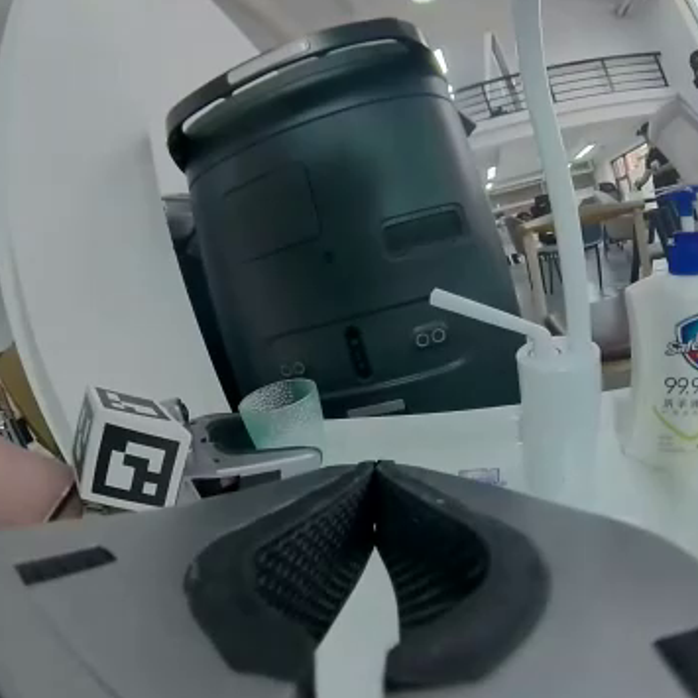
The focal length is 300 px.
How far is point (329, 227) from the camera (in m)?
0.430
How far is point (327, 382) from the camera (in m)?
0.478
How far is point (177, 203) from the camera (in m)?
0.749
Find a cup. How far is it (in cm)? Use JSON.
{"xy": [280, 411], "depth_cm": 24.8}
